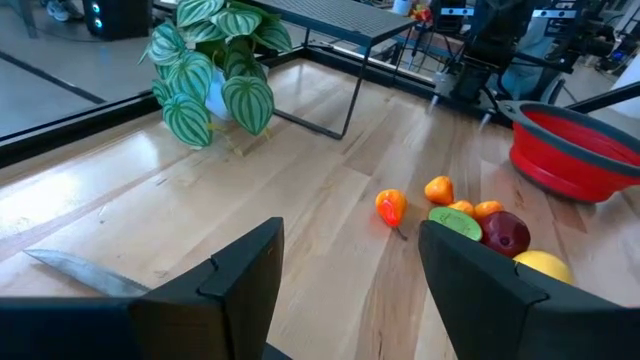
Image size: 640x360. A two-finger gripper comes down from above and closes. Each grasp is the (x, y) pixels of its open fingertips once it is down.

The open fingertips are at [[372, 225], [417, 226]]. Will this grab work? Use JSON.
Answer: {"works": false, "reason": "slips"}

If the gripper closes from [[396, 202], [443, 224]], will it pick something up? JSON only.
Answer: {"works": false, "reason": "finger_hits_object"}

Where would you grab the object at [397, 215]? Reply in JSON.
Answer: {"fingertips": [[364, 202], [411, 224]]}

